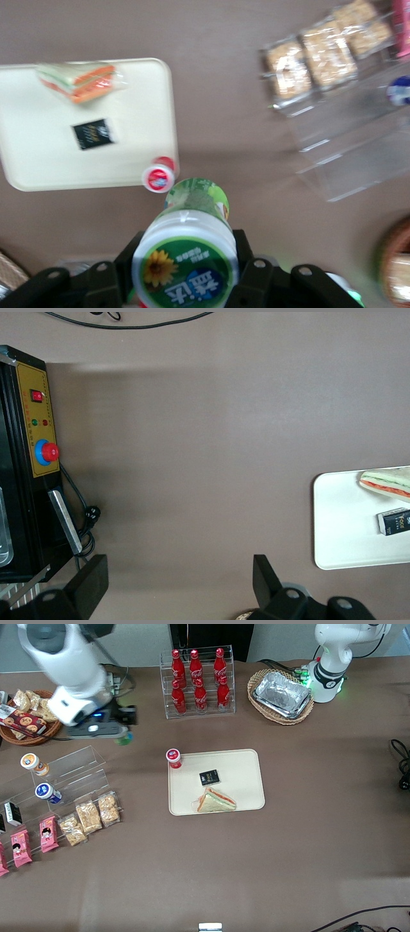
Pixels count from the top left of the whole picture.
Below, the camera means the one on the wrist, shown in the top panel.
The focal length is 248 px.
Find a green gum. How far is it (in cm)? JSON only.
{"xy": [185, 254], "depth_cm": 11.5}
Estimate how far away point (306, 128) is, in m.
0.542
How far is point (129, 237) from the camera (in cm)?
60.1
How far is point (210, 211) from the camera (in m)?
0.134
